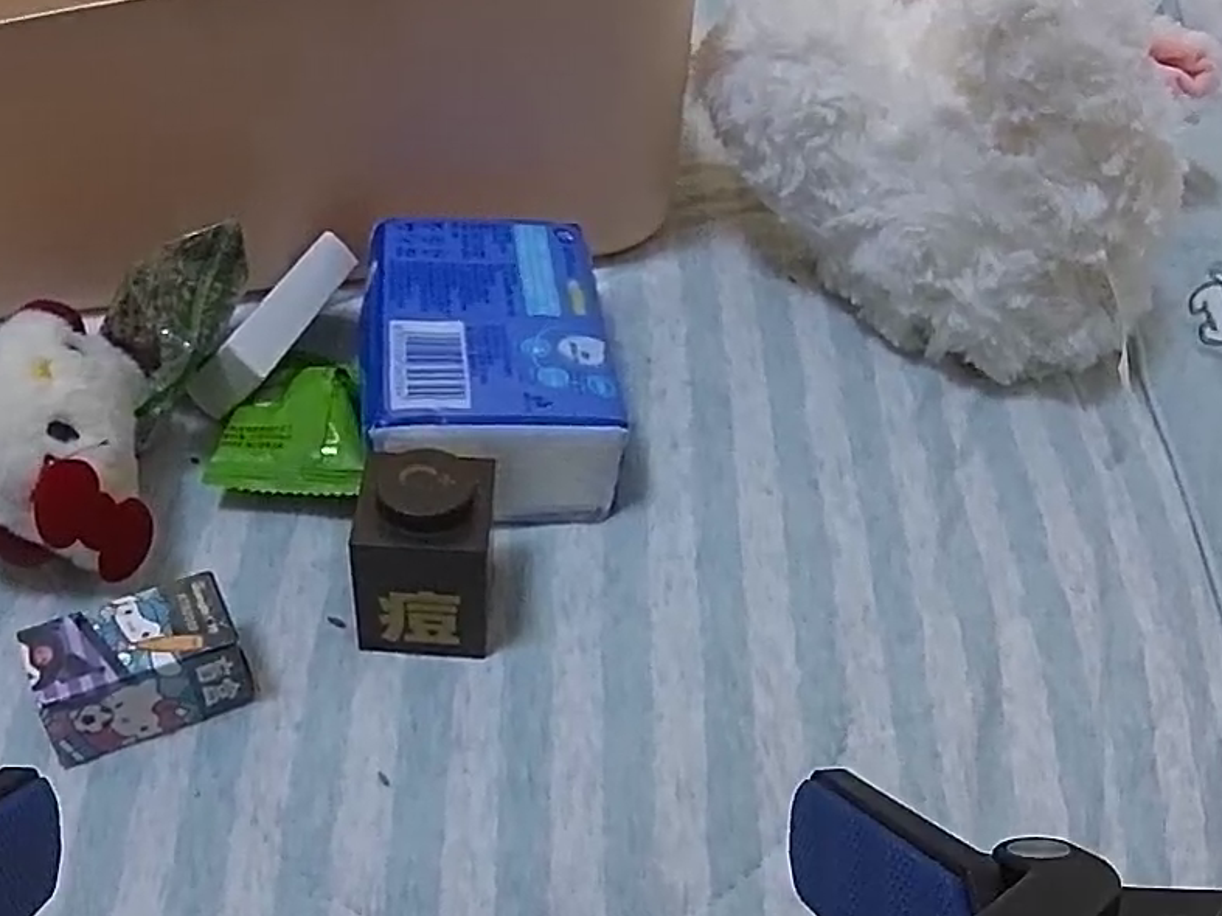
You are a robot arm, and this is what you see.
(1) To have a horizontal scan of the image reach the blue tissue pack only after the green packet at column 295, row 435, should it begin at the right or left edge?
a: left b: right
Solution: a
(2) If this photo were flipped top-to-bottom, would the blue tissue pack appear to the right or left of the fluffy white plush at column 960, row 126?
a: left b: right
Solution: a
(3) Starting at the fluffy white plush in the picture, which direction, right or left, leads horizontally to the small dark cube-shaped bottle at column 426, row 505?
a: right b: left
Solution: b
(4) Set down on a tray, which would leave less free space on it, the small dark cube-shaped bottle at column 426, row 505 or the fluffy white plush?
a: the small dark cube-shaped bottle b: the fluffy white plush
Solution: b
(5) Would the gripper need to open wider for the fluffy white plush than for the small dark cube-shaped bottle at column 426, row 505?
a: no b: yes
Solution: b
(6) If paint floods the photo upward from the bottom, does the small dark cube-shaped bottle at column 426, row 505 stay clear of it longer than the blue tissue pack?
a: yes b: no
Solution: b
